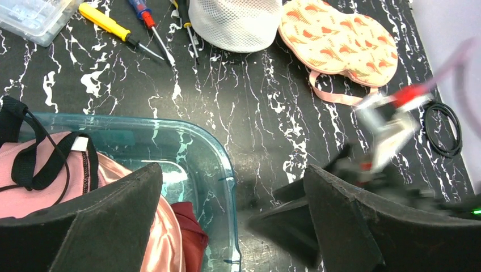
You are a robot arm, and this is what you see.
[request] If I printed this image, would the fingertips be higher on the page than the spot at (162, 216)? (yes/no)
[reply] yes
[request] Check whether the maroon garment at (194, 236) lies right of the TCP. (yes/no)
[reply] no
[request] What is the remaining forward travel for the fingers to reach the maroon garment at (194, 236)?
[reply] approximately 2.7 centimetres
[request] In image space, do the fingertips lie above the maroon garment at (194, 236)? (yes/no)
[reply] yes
